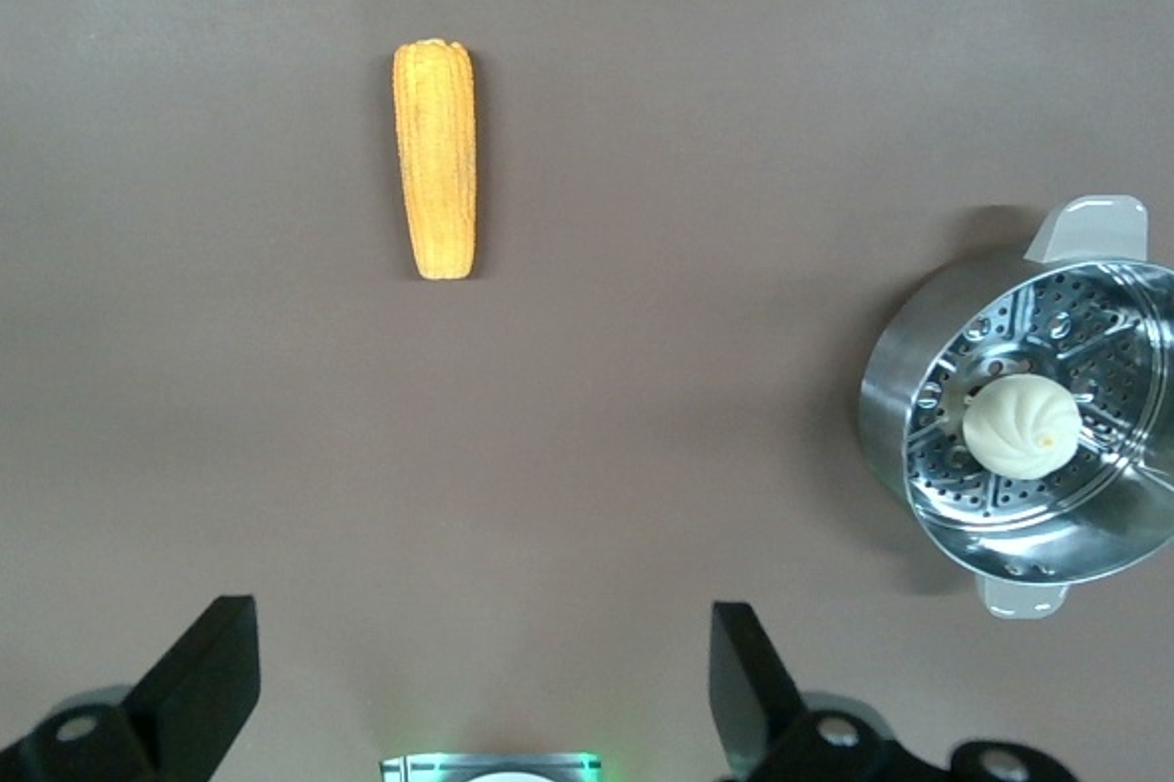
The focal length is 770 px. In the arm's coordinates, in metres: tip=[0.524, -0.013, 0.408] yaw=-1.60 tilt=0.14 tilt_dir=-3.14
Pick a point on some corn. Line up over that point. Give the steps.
Corn: at (432, 86)
Where the gripper would land: (518, 278)
Offset right in the image ≈ -0.051 m
Offset up in the image ≈ 0.132 m
Image right, in the arm's axes = (cos(yaw), sin(yaw)) = (cos(-1.60), sin(-1.60)) = (-0.029, -1.000)
Image up, in the arm's axes = (-sin(yaw), cos(yaw)) = (1.000, -0.029)
Move = offset right * image right + offset up * image up = -0.051 * (-0.029, -1.000) + 0.132 * (1.000, -0.029) = (0.133, 0.047) m
New position = tip + move = (0.524, -0.013) + (0.133, 0.047) = (0.657, 0.034) m
Distance to move = sqrt(0.133^2 + 0.047^2) = 0.141 m
Lined up before moving (within 0.02 m)? 0.141 >= 0.02, so no
